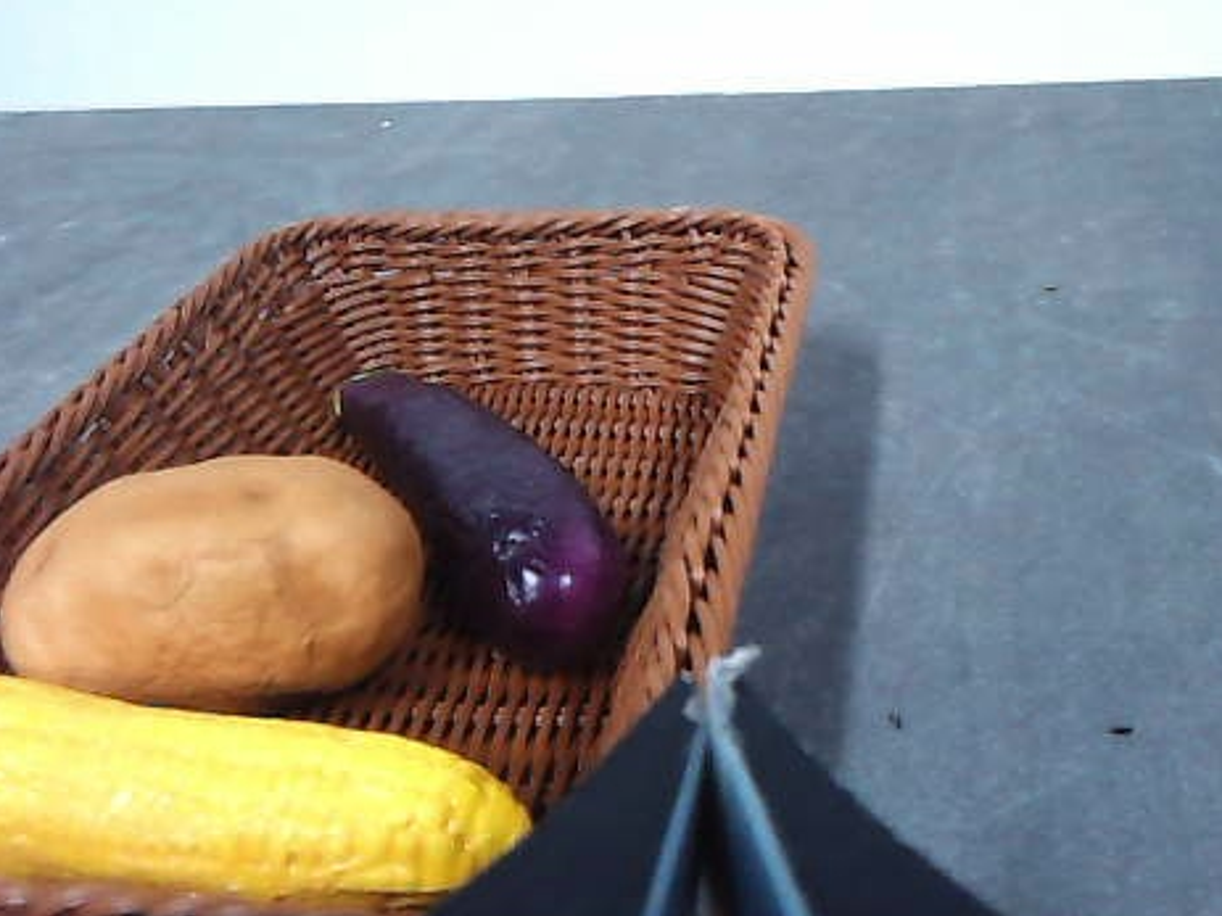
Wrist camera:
**Seen from the camera, does reaching the dark purple eggplant from its right put the hand between the yellow corn cob and the dark purple eggplant?**
no

**To put a marker next to the dark purple eggplant on the side farthest from the yellow corn cob, should it go on the left or right of the dark purple eggplant in the photo?**
right

**If this photo were printed on thin paper and viewed from the back against a light, which side would the tan potato be on, left or right?**
right

**When adding a border on one side to centre the tan potato, which side is left without a border, left or right?**
right

